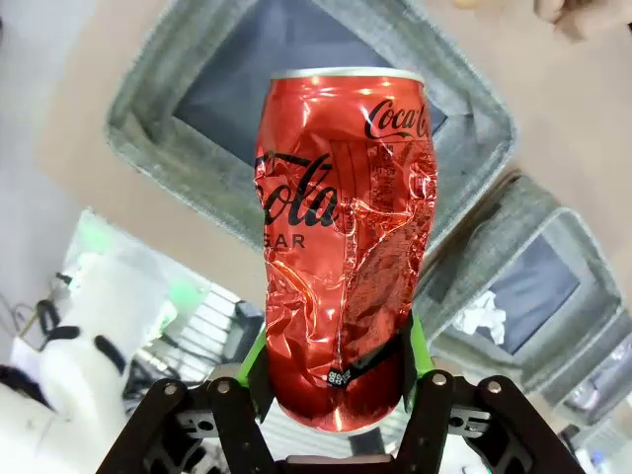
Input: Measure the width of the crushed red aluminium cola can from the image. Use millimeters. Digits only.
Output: 51
